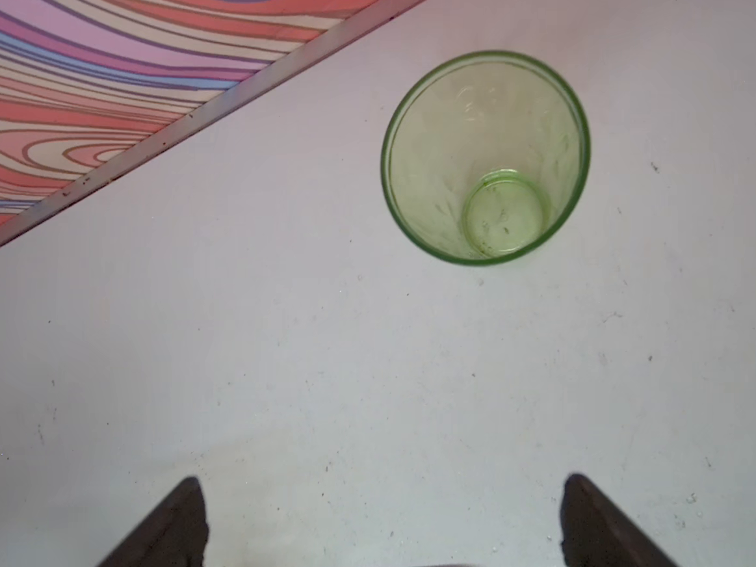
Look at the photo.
Moving forward 97 millimetres along where it's aimed, does the hand stay short of the pale green tumbler?
A) Yes
B) No
A
What left-right shift would put the TCP in line with the pale green tumbler?
A) right: 82 millimetres
B) left: 82 millimetres
A
